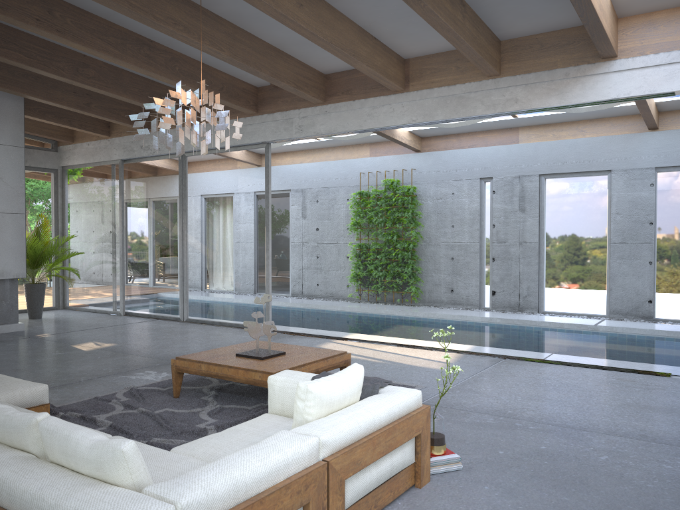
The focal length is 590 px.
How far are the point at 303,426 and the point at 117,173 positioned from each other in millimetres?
8942

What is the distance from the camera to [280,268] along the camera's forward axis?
13.9 meters

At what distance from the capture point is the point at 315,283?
13239mm

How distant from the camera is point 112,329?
8.79 metres

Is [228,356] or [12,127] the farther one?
[12,127]

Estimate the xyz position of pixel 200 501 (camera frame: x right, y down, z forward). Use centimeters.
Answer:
(-44, 78, 187)

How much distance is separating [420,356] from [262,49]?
394cm

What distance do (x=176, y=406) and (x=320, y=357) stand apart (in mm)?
1201

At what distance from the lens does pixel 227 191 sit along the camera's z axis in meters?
9.02

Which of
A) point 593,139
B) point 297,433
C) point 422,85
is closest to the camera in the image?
point 297,433

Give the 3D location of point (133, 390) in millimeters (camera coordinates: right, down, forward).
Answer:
(-1778, 1168, 5063)

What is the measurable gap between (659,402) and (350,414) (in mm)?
3321

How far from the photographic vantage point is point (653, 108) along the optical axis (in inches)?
349

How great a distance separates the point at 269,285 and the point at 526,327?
13.6 ft

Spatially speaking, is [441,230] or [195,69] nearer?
[195,69]

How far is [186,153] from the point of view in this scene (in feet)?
31.2

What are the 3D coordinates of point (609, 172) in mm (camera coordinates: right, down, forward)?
(4509, -1384, 9860)

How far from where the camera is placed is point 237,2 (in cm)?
584

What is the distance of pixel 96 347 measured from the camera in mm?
7263

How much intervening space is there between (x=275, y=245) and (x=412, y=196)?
3.86 metres

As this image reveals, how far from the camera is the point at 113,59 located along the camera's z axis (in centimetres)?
651

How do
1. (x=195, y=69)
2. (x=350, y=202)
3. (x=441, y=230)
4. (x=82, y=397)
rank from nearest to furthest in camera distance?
(x=82, y=397) → (x=195, y=69) → (x=441, y=230) → (x=350, y=202)

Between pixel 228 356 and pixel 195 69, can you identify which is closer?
pixel 228 356
